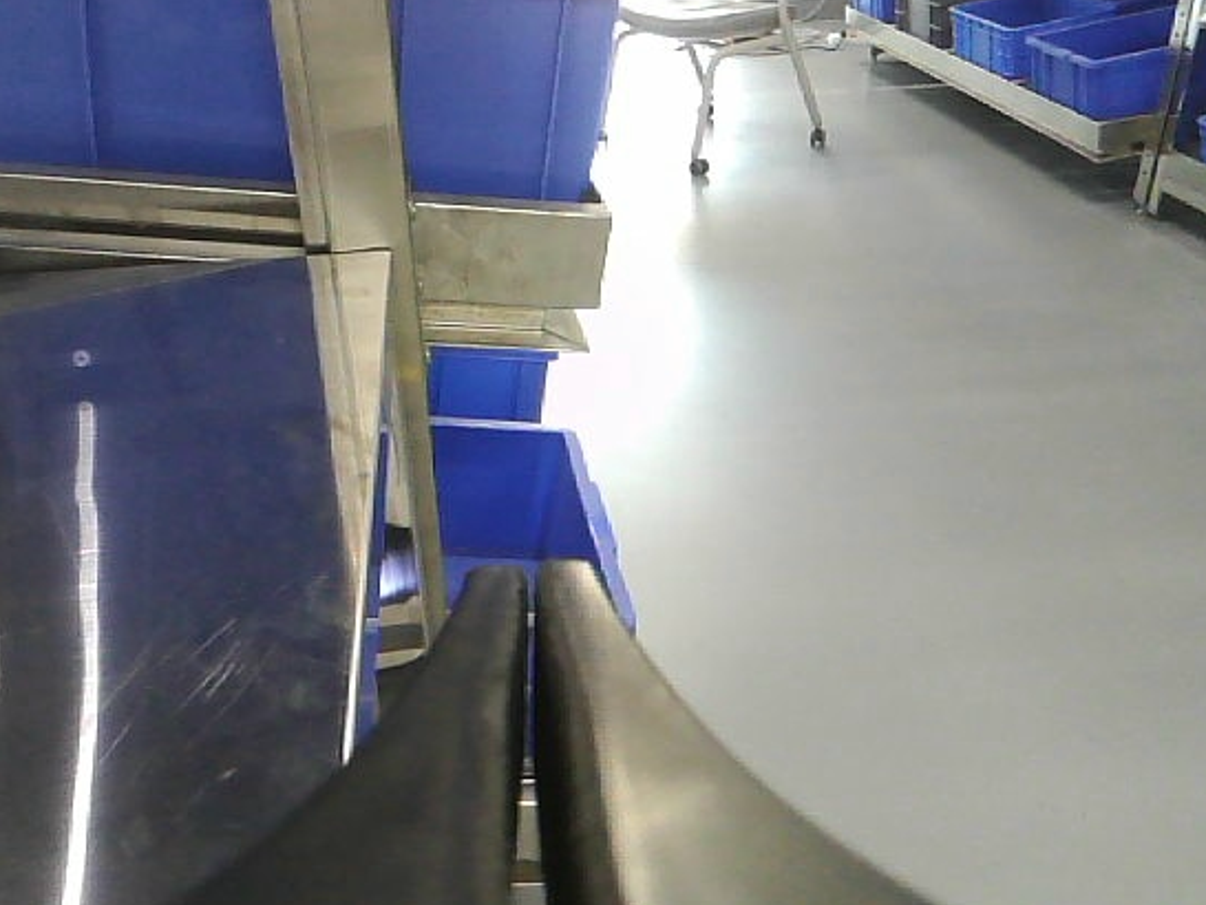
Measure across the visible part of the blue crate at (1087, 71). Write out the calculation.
True size ~ 37.6 cm
Opposite edges: (1033, 81), (1174, 57)
Apparent size = sqrt((1174 - 1033)**2 + (81 - 57)**2) = 143 px
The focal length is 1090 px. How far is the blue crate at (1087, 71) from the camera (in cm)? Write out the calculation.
Depth = focal length * true size / apparent size = 1090 * 37.6 / 143 = 286.6 cm
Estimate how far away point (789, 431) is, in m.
2.001
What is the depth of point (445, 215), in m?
0.723
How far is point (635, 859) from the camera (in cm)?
6.5
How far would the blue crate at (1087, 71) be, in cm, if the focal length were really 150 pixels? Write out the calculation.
Depth = focal length * true size / apparent size = 150 * 37.6 / 143 = 39.4 cm
